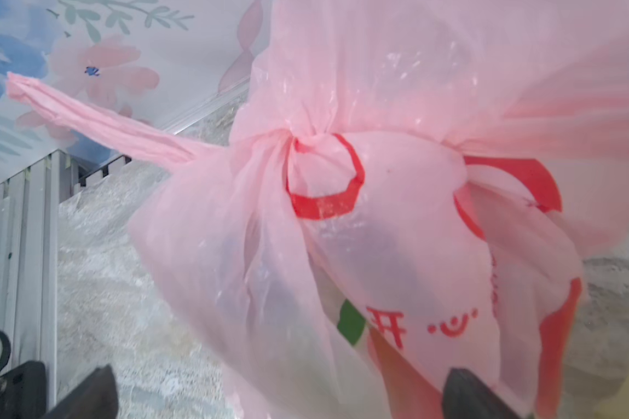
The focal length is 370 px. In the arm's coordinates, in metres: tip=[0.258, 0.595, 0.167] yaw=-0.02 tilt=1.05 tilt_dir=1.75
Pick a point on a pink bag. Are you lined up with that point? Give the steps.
Pink bag: pixel (484, 83)
Where the gripper would land if it went straight down: (370, 410)
Error right in the image ≈ 0.064 m
Error up in the image ≈ 0.079 m
Image right, in the arm's axes = (cos(yaw), sin(yaw)) = (cos(-0.02), sin(-0.02)) = (1.000, -0.020)
Image up, in the arm's axes = (-sin(yaw), cos(yaw)) = (0.020, 1.000)
Move = error right × image right + error up × image up = 0.064 × (1.000, -0.020) + 0.079 × (0.020, 1.000) = (0.066, 0.078) m
Target = tip + move = (0.258, 0.595) + (0.066, 0.078) = (0.324, 0.673) m
Distance to move = √(0.066² + 0.078²) = 0.102 m
Lined up (within 0.02 m)? 0.102 ≥ 0.02, so no
